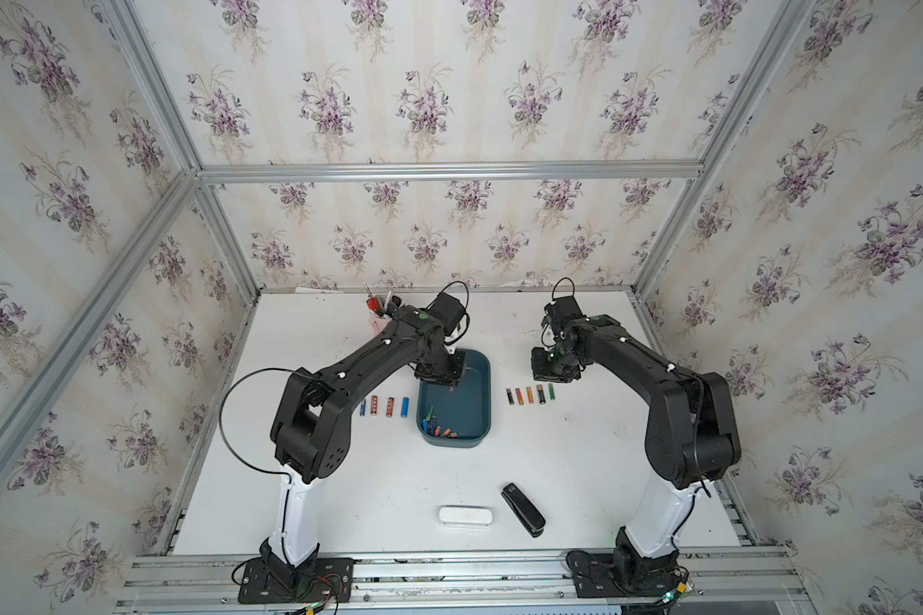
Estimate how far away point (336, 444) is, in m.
0.526
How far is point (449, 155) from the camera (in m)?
0.969
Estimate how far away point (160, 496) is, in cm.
85.0
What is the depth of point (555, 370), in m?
0.840
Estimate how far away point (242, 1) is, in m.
0.735
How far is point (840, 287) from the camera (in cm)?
70.2
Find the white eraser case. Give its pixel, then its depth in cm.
(445, 515), 79.8 cm
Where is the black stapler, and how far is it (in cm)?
(530, 517), 78.6 cm
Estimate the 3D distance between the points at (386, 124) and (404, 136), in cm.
4.7
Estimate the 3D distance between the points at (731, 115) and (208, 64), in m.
1.085
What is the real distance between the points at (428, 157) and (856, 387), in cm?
92.4
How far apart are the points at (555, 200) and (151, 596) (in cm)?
121.4
